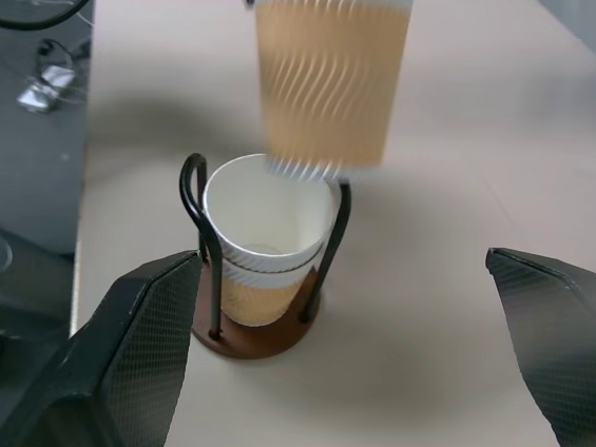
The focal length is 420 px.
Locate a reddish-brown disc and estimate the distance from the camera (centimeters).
(253, 335), 29.1 centimetres
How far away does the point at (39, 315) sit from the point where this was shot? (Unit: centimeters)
45.8 centimetres.
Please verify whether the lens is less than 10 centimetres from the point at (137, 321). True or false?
True.
